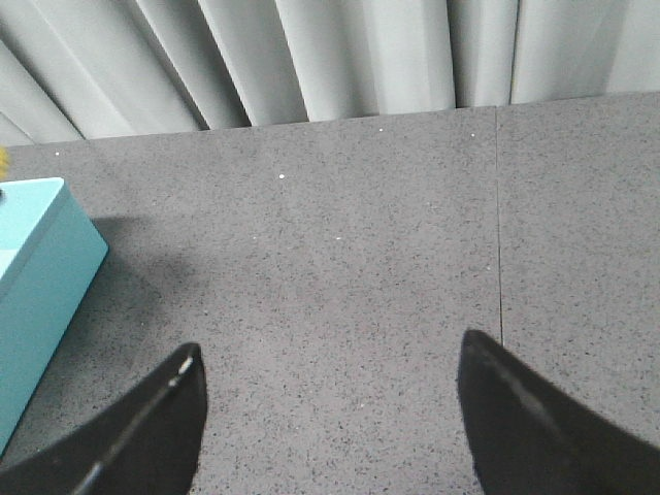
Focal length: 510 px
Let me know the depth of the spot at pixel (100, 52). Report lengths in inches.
24.5 inches.

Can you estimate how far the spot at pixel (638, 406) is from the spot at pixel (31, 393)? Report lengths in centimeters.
49.6 centimeters.

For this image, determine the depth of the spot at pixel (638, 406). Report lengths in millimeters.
346 millimeters.

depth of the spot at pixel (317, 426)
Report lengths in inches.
15.4 inches.

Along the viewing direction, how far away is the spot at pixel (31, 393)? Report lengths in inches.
18.4 inches.

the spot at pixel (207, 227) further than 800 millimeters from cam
No.

